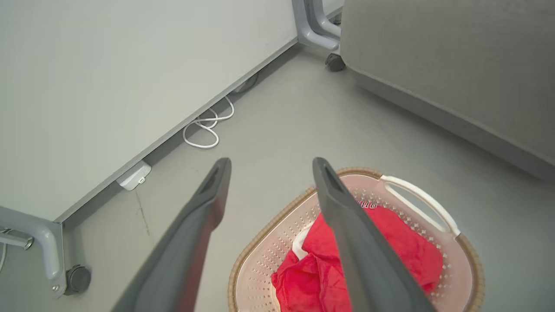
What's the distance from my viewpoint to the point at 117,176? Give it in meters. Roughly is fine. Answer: Roughly 0.60 meters.
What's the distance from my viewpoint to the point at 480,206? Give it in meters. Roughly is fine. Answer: Roughly 0.39 meters.
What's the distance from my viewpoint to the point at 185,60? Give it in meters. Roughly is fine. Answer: Roughly 0.54 meters.
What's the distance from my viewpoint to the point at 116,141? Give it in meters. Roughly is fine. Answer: Roughly 0.54 meters.
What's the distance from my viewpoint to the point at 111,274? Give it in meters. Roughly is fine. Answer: Roughly 0.51 meters.
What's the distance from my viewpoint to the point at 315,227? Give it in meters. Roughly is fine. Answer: Roughly 0.34 meters.
